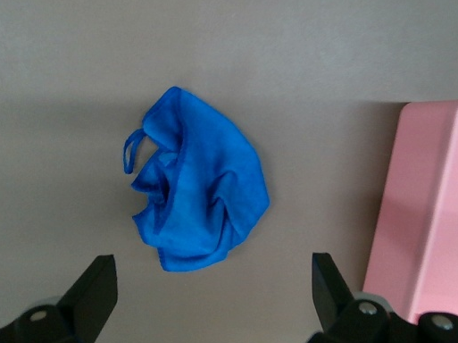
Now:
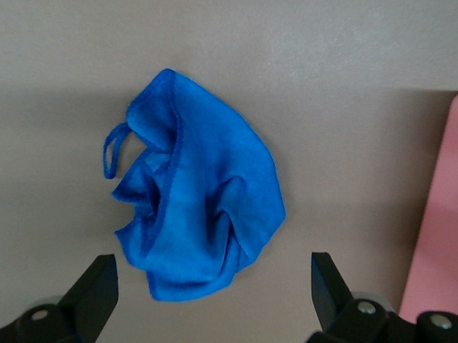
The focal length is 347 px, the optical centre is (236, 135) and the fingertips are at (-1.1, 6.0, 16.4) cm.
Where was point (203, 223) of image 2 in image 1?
[204, 207]
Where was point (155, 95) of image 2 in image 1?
[165, 107]
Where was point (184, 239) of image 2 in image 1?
[189, 219]
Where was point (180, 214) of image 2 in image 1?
[185, 199]
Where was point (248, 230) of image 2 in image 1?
[239, 214]
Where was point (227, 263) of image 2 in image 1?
[222, 240]
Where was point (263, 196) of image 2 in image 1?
[251, 186]
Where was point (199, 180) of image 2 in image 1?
[200, 173]
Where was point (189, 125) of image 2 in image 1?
[192, 130]
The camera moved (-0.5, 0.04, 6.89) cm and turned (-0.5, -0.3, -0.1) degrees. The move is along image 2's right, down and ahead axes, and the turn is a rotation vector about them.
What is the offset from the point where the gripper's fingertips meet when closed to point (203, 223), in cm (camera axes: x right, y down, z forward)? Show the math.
In image 1: (204, 207)
Lens distortion: small
Corrected for the turn = (204, 207) rotated by (0.5, 0.3, 0.1) degrees = (206, 204)
Parallax in y = 204 - 223 = -19 px
Pixels from centre = 204 - 135 = 69 px
Depth = (focal length * move down - pixels from centre * move ahead) / parallax = (347 * 0.04 - 69 * 6.89) / (-19) = (13.88 - 475.41) / (-19) = -461.53 / (-19) = 24.3 cm
Right of the camera = (x - centre x) * depth / focal length = (203 - 236) * 24.3 / 347 = -2.3 cm
Down from the camera = (y - centre y) * depth / focal length = (223 - 135) * 24.3 / 347 = 6.2 cm
From the fingertips = (right, down, depth) - fingertips = (-2.3, 6.2, 24.3) - (-1.1, 6.0, 16.4) = (-1.2, 0.2, 7.9) cm
Between the fingers? no
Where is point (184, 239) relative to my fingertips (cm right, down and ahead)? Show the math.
In image 1: (189, 219)
Lens distortion: small
Corrected for the turn = (189, 219) rotated by (0.5, 0.3, 0.1) degrees = (191, 216)
Parallax in y = 216 - 239 = -23 px
Pixels from centre = 216 - 135 = 81 px
Depth = (focal length * move down - pixels from centre * move ahead) / parallax = (347 * 0.04 - 81 * 6.89) / (-23) = (13.88 - 558.09) / (-23) = -544.21 / (-23) = 23.7 cm
Right of the camera = (x - centre x) * depth / focal length = (184 - 236) * 23.7 / 347 = -3.6 cm
Down from the camera = (y - centre y) * depth / focal length = (239 - 135) * 23.7 / 347 = 7.1 cm
From the fingertips = (right, down, depth) - fingertips = (-3.6, 7.1, 23.7) - (-1.1, 6.0, 16.4) = (-2.5, 1.1, 7.3) cm
Between the fingers? no
